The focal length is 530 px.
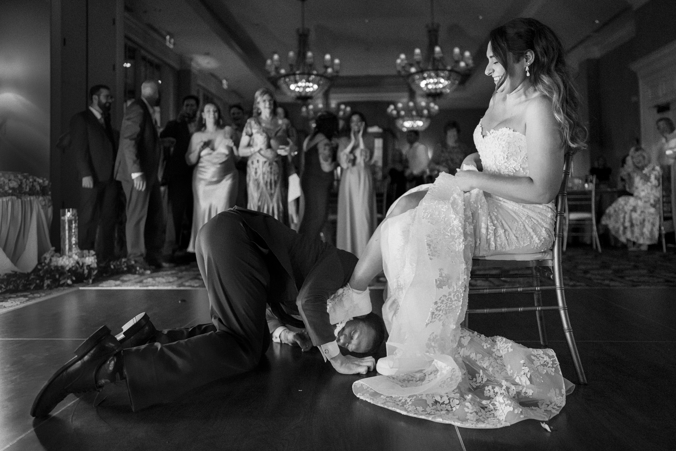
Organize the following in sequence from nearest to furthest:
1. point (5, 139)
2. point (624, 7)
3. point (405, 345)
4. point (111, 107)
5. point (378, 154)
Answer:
1. point (405, 345)
2. point (5, 139)
3. point (111, 107)
4. point (624, 7)
5. point (378, 154)

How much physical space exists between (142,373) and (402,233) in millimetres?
783

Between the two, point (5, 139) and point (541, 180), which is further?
point (5, 139)

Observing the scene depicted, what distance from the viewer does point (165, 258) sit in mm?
5625

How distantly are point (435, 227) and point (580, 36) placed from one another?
929 centimetres

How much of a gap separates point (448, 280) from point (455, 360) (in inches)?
8.9

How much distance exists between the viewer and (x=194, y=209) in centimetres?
525

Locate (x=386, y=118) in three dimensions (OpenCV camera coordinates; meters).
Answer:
(1.30, -2.87, 14.08)

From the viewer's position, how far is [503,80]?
1.69m

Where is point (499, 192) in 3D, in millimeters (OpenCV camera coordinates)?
(485, -98, 1582)

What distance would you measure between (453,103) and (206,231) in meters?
13.2

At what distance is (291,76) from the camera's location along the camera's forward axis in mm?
7852

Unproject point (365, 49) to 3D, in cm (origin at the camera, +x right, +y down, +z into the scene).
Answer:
(55, -348, 1043)

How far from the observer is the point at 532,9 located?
26.0ft

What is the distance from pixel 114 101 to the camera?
5656mm

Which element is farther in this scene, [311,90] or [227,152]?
[311,90]

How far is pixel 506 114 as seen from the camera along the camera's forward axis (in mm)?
1704

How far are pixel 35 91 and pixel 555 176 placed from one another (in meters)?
4.76

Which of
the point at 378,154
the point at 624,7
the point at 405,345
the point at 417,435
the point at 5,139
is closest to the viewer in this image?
the point at 417,435

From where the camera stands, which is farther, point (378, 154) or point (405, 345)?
point (378, 154)

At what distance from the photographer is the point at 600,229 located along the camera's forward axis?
786cm

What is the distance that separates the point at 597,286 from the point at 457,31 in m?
6.88

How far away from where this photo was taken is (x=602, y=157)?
28.0ft
